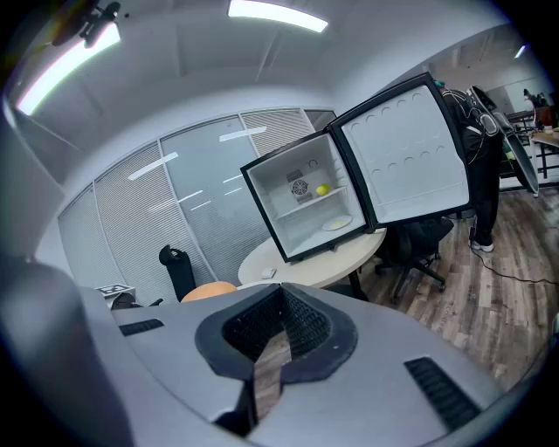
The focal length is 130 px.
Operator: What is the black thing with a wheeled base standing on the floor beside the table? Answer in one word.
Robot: Chair
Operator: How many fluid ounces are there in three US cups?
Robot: Three US cups equal 24 US fluid ounces.
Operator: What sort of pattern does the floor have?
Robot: The floor has a wood-grain plank pattern in brown and grey tones.
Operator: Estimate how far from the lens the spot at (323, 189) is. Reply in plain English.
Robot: The z-distance from the camera to the spot at (323, 189) is 546 mm.
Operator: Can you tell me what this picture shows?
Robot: A fisheye view from a gripper shows an office-like room where a small white-lined fridge stands open on a round table, with a person standing off to the right.
